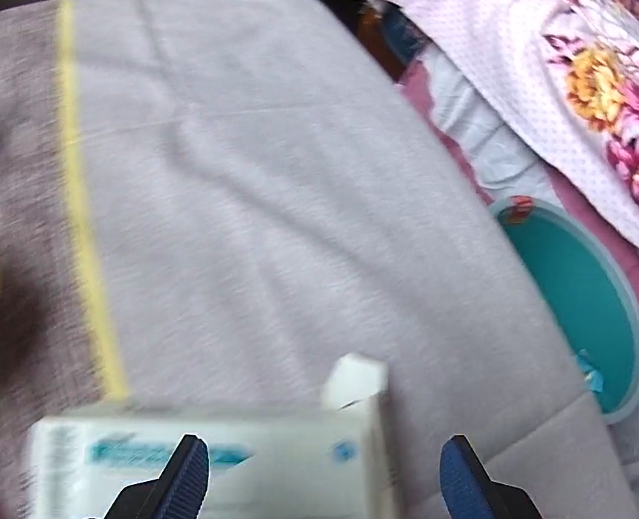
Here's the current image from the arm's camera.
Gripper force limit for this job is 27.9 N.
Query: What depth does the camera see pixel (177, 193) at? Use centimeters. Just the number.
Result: 24.1
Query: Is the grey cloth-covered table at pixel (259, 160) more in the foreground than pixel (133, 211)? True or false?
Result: false
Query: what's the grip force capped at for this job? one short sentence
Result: Grip force is capped at 27.9 N.
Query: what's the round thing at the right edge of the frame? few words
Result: a teal bucket or bin
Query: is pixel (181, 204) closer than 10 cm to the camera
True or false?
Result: false
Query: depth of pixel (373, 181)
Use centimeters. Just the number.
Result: 29.1
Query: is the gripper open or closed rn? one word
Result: Open
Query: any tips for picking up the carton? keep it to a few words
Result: grip gently, don't crush it
